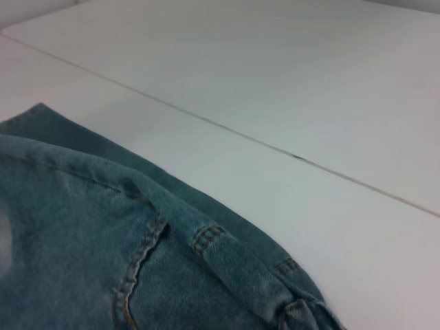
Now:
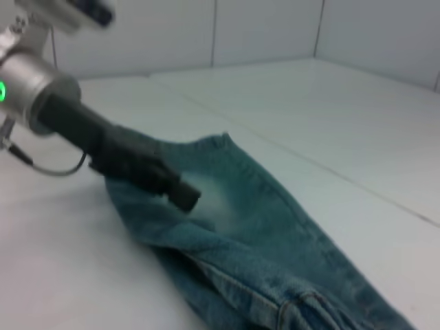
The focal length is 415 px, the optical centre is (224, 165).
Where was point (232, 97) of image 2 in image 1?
[99, 41]
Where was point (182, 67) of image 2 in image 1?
[37, 12]
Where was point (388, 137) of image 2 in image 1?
[268, 60]
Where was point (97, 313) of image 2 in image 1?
out of view
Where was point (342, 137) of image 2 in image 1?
[220, 72]
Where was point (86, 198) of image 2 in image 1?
out of view
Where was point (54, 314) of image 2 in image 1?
out of view
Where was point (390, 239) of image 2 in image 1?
[263, 194]
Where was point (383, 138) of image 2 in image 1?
[262, 63]
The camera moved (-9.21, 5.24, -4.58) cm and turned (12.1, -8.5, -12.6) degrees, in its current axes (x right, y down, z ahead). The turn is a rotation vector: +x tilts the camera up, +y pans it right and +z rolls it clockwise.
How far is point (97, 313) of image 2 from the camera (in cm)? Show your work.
Same point in image 1: out of view, so can't triangulate
Depth by eye ≈ 32.9 cm
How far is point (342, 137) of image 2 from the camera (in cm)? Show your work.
Same point in image 1: (220, 72)
Lens distortion: small
Corrected for the turn = (220, 72) rotated by (-12.1, 8.5, 12.6) degrees = (292, 168)
Disparity in x = 292 - 342 = -50 px
Pixels from centre = 292 - 224 = 68 px
Depth = (focal length * move right - pixels from centre * move ahead) / disparity = (415 * (-9.21) - 68 * (-4.58)) / (-50) = (-3822.15 - (-311.44)) / (-50) = -3510.71 / (-50) = 70.2 cm
